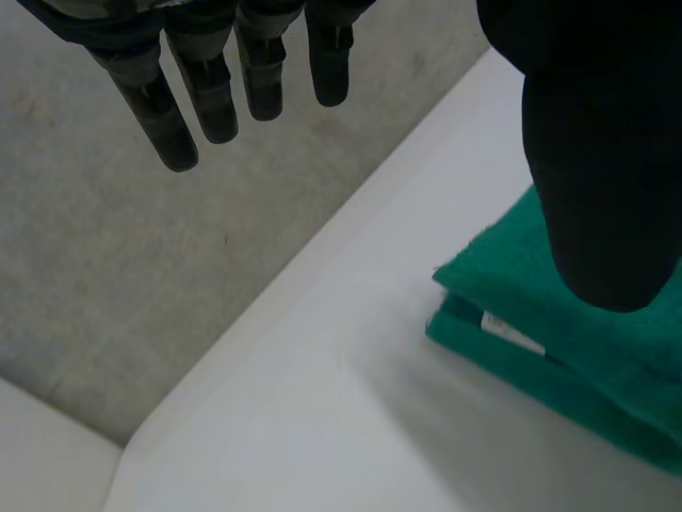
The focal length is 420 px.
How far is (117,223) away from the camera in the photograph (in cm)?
60.6

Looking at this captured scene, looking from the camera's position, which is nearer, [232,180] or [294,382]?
[294,382]

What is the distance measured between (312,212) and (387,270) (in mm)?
319

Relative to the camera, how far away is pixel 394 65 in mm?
675

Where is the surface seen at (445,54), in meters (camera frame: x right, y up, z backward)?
(0.174, 0.342, -0.695)

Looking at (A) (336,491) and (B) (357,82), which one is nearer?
(A) (336,491)

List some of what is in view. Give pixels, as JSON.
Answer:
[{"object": "small white tag", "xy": [512, 330]}]

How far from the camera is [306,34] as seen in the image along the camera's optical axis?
0.628 m

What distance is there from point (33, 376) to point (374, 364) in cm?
58.2

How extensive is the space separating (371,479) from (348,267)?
0.264 m

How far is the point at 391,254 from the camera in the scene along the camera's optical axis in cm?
40.8

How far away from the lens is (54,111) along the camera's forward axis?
21.98 inches

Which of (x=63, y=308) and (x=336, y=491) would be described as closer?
(x=336, y=491)

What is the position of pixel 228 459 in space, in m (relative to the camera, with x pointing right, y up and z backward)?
(-0.098, -0.173, -0.360)

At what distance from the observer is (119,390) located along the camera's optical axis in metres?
0.654

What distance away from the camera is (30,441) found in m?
0.544

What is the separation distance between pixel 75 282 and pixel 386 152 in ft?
1.700

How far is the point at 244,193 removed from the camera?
2.128 feet
